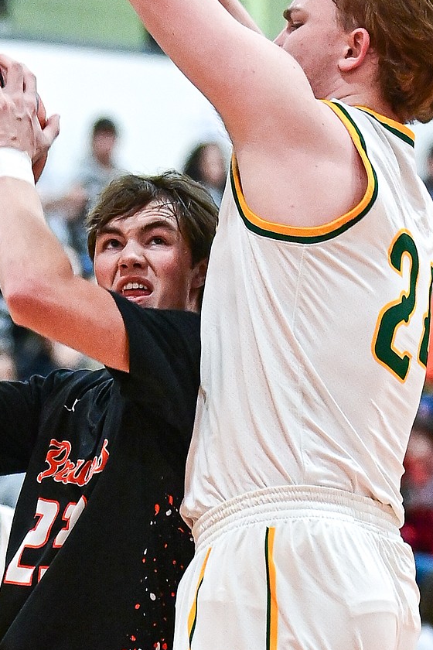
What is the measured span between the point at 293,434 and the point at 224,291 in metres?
0.32

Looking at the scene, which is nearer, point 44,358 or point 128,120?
point 44,358

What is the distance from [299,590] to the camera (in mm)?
3183

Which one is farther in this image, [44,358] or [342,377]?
[44,358]

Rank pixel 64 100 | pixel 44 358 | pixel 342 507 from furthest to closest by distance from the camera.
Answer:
pixel 64 100, pixel 44 358, pixel 342 507

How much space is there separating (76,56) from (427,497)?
5.85 meters

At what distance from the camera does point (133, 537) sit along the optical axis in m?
3.59

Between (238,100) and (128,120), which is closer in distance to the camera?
(238,100)

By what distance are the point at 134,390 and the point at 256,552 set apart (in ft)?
1.39

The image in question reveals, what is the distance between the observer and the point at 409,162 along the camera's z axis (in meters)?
3.51

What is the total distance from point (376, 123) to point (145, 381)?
65 centimetres

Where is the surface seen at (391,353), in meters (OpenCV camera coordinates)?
(0.32, 0.05, 3.36)

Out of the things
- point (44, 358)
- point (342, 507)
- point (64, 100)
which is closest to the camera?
point (342, 507)

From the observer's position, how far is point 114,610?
11.7 ft

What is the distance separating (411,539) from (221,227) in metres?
8.42

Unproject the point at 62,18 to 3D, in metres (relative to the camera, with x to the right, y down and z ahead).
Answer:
(-1.34, -2.66, 15.81)

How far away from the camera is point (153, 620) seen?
3565 millimetres

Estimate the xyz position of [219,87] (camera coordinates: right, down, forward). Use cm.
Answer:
(1, -43, 329)

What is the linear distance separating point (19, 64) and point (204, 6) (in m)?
0.70

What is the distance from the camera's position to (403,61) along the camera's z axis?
353cm

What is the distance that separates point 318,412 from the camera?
10.7 feet

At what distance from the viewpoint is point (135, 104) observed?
632 inches

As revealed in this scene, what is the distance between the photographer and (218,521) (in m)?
3.30
